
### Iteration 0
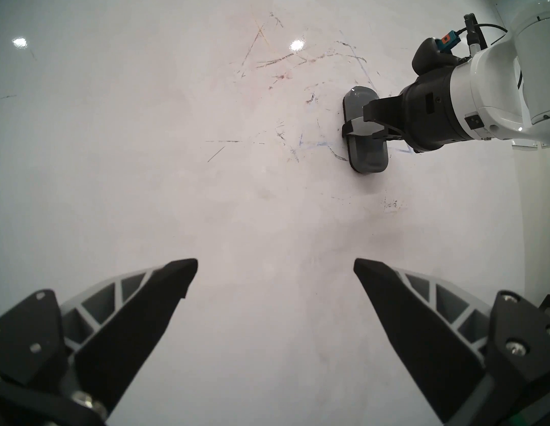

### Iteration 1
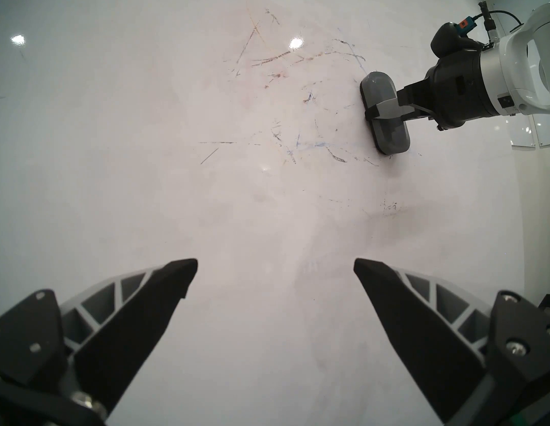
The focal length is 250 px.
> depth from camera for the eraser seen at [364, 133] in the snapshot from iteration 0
Roughly 31.3 cm
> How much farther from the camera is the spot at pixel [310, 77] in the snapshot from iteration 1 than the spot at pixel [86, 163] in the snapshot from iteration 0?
9.6 cm
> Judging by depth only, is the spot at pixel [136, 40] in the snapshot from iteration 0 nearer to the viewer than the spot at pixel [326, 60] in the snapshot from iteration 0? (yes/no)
Yes
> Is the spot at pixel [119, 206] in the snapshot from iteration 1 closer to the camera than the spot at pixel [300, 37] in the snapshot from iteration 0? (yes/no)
Yes
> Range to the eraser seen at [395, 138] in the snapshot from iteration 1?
Roughly 33.6 cm
